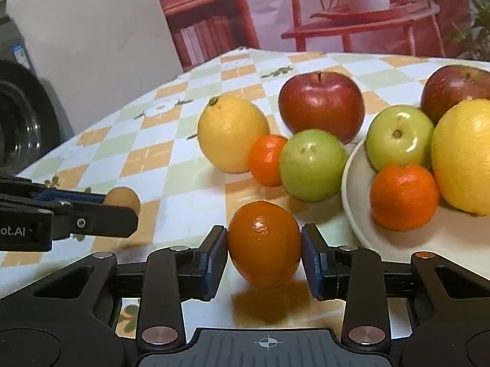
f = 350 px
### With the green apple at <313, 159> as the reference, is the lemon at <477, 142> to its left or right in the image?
right

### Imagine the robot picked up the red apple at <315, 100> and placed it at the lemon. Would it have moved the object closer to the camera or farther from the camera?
closer

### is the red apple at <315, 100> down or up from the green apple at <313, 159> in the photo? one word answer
up

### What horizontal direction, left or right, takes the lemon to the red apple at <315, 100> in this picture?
left

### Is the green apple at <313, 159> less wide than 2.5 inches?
Yes

